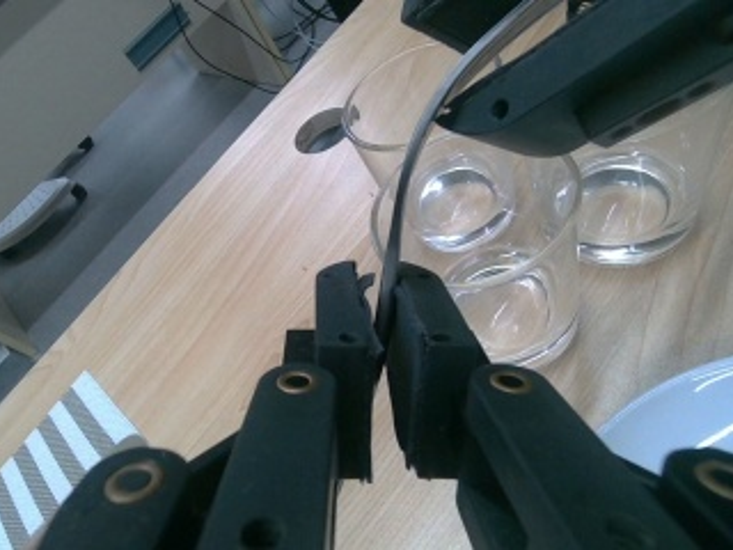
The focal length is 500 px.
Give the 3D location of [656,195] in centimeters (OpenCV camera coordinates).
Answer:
(13.0, -3.6, 23.6)

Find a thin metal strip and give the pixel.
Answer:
(404, 195)

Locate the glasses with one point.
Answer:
[475, 230]

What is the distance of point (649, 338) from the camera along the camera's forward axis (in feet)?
0.707

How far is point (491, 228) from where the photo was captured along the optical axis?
0.260 meters

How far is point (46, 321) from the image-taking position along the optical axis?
4.594 ft

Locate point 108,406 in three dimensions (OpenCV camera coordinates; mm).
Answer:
(-165, 84, 303)

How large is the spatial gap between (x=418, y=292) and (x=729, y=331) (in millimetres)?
174

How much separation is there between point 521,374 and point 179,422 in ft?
0.816

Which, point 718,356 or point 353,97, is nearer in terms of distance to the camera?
point 718,356

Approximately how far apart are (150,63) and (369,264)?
1305 millimetres

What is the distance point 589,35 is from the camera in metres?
0.071

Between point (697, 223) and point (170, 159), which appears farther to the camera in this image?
point (170, 159)

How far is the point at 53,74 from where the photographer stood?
1.141 meters

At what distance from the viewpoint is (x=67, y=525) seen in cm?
4.8

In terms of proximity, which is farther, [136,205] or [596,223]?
[136,205]

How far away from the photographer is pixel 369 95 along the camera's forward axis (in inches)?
9.68

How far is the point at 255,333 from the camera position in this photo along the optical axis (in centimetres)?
29.3
